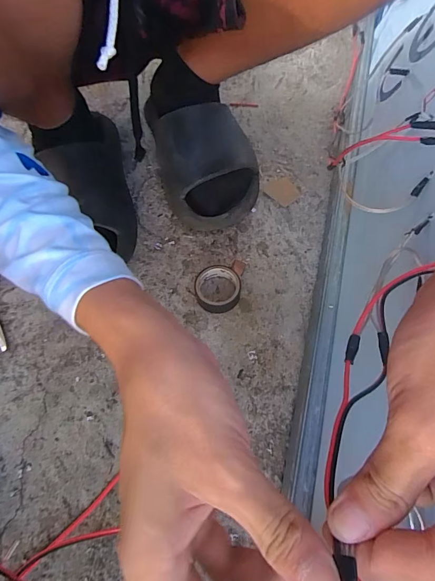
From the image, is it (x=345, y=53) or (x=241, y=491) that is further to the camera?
(x=345, y=53)

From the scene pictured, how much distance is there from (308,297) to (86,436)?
26.9 centimetres

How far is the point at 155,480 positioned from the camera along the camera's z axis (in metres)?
0.132

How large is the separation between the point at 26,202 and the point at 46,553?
0.933 ft

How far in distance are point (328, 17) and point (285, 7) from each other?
0.036 m

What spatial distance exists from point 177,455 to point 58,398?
269 mm

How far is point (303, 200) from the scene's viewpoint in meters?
0.474

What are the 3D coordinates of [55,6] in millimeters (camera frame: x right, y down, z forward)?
(-89, -156, 199)

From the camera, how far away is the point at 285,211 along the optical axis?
46.6 cm

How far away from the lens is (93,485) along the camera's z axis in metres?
0.322

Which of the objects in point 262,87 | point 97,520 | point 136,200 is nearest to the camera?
point 97,520

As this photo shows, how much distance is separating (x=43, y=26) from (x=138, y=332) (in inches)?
7.42

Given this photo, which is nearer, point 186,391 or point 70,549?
point 186,391

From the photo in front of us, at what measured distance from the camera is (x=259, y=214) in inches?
18.19

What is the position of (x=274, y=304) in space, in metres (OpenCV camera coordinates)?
(0.064, 0.016, 0.402)

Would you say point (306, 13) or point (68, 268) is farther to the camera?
point (306, 13)

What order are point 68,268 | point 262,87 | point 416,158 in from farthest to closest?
point 262,87
point 416,158
point 68,268

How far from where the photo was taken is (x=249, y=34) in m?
0.334

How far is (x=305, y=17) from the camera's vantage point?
11.15 inches

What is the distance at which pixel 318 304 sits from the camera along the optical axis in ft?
1.233

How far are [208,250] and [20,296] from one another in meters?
0.223

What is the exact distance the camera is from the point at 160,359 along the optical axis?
14.8 cm

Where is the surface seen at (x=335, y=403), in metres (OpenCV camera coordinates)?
(0.109, 0.104, 0.333)
